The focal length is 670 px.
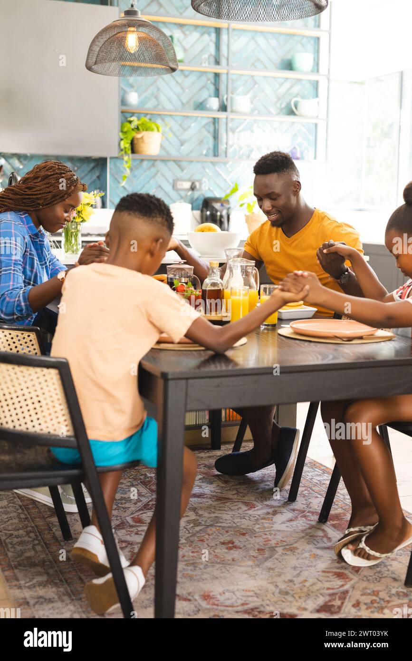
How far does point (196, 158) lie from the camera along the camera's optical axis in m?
5.11

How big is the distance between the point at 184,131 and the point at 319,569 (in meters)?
4.15

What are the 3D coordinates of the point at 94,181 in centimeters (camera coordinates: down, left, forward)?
(-115, 86, 520)

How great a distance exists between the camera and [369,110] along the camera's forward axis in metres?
5.75

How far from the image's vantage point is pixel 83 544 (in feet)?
4.99

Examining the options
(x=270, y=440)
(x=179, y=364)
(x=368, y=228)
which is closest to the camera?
(x=179, y=364)

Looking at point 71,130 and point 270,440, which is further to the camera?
point 71,130

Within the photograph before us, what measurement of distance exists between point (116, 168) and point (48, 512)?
3480 mm

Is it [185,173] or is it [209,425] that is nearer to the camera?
[209,425]

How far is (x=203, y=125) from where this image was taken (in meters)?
5.36

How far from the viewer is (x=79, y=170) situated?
5.16 metres

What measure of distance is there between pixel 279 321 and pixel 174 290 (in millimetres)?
325

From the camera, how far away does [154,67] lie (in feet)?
10.1

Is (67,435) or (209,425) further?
(209,425)

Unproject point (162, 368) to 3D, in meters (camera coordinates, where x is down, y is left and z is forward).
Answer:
(0.07, 0.08, 1.31)

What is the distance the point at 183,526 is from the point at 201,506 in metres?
0.17

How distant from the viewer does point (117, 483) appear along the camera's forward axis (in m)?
1.62

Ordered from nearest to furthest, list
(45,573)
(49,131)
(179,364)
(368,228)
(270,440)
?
(179,364)
(45,573)
(270,440)
(49,131)
(368,228)

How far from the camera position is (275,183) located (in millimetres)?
2441

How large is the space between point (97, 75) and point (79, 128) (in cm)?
39

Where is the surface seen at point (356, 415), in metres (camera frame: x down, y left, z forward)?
(0.22, -0.38, 1.72)

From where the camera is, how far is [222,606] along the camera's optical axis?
1647 millimetres

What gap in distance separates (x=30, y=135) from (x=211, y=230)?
2209 millimetres
